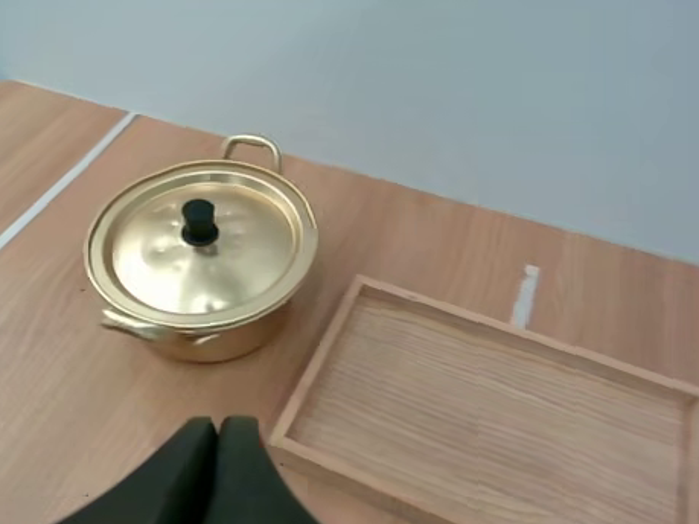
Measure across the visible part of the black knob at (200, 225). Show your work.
Actual size ≈ 3.4 cm
Edges: (200, 198), (200, 247)
Apparent size = 247 − 198 = 49 px
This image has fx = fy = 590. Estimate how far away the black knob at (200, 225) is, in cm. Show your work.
Distance = focal length × actual size / apparent size = 590 × 3.4 / 49 = 40.9 cm
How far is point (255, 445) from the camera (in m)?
0.105
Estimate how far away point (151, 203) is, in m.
0.463
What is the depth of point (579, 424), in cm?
39.6
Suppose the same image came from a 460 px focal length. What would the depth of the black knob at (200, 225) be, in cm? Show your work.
Distance = focal length × actual size / apparent size = 460 × 3.4 / 49 = 31.9 cm
